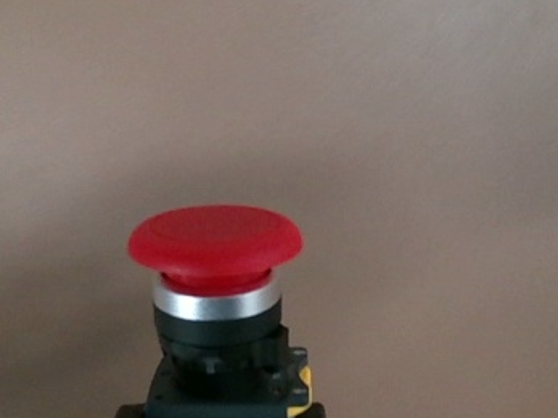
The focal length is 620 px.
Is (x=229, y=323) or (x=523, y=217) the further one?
(x=523, y=217)

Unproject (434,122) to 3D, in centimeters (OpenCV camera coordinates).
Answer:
(8.8, -4.9, 35.4)

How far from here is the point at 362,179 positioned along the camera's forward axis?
1.193 feet

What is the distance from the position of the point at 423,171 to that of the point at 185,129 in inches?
5.53

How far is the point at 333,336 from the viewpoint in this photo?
382 mm

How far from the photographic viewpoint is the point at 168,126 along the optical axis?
367mm

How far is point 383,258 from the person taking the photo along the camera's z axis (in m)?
0.37

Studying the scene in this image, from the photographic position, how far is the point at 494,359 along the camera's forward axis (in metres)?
0.38

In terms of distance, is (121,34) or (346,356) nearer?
(121,34)

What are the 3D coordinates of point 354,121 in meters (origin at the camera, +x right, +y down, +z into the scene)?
(0.043, -0.050, 0.358)

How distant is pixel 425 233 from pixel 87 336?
0.22 metres

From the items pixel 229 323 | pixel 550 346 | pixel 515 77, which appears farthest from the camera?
pixel 550 346

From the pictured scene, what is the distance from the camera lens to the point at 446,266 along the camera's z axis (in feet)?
1.21

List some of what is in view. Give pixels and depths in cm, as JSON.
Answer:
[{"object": "red cap", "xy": [214, 237], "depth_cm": 14.2}]

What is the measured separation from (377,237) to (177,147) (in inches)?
5.09

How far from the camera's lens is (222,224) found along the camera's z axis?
0.495ft

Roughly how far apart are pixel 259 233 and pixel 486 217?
0.821ft

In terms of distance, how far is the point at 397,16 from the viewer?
34.6 cm
